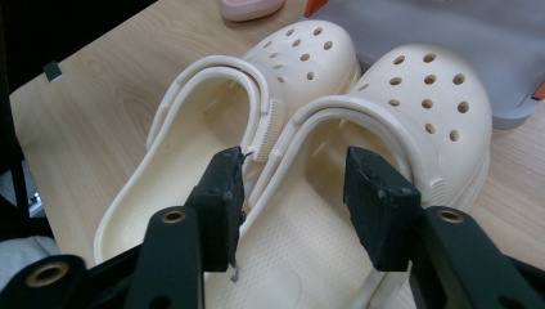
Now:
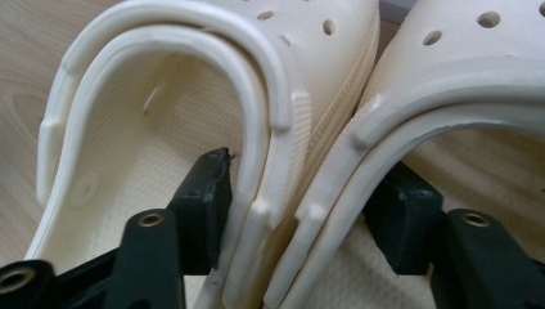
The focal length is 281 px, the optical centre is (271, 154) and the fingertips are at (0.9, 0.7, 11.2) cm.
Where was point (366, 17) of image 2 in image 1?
[339, 73]
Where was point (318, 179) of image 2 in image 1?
[279, 139]
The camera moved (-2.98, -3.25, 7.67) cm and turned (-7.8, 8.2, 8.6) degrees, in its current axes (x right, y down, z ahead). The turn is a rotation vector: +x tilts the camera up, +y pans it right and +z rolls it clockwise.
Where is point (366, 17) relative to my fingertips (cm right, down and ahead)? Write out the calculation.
Match in image 1: (339, 73)
Lens distortion: small
Without the rotation = (339, 73) rotated by (7.8, -8.2, -8.6) degrees = (284, 25)
Parallax in x = 284 - 366 = -82 px
Pixels from centre = 284 - 271 = 13 px
Depth = (focal length · move right - pixels from centre · move ahead) / parallax = (281 · (-2.98) - 13 · 7.67) / (-82) = (-837.38 - 99.71) / (-82) = -937.09 / (-82) = 11.4 cm
Right of the camera = (x - centre x) · depth / focal length = (366 - 271) · 11.4 / 281 = 3.9 cm
Down from the camera = (y - centre y) · depth / focal length = (17 - 154) · 11.4 / 281 = -5.6 cm
Offset = (right, down, depth) - fingertips = (3.9, -5.6, 11.4) - (0.9, 0.7, 11.2) = (3.0, -6.3, 0.2) cm
Between the fingers? no
